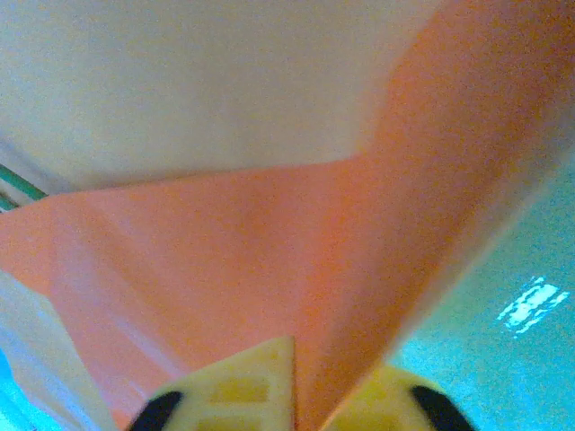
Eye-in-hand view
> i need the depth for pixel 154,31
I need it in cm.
~9.6 cm
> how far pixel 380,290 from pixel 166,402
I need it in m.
~0.059 m
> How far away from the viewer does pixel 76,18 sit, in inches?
~4.3 in
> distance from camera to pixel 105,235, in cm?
~15.8 cm
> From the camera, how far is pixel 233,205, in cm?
~10.7 cm
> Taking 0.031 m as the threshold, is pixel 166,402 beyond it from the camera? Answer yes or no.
yes
